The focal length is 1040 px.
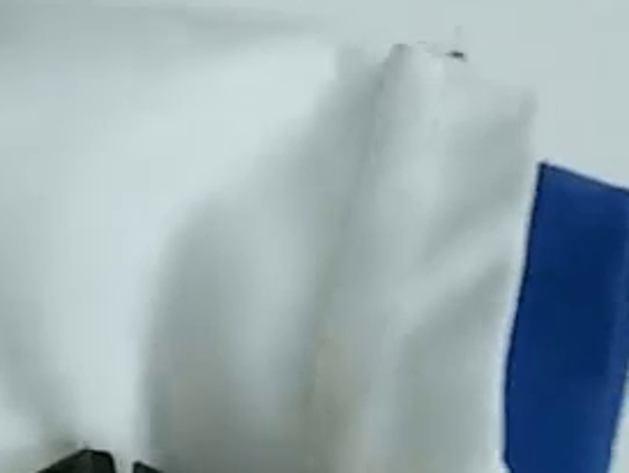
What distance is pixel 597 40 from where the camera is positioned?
27.4 centimetres

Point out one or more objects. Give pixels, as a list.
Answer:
- blue shirt [577, 386]

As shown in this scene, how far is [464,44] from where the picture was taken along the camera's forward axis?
0.256 metres

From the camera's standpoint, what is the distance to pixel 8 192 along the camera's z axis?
15.0 cm

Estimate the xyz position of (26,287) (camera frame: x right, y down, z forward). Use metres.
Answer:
(-0.042, 0.007, 0.148)

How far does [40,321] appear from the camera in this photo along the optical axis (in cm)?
14.8

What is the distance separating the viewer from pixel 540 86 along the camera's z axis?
0.262 metres

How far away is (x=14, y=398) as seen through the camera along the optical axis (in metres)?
0.144

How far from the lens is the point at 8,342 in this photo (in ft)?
0.479

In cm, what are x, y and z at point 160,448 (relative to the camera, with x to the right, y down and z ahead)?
(-2.3, 3.2, 15.2)

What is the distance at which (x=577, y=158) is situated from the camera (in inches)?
10.29
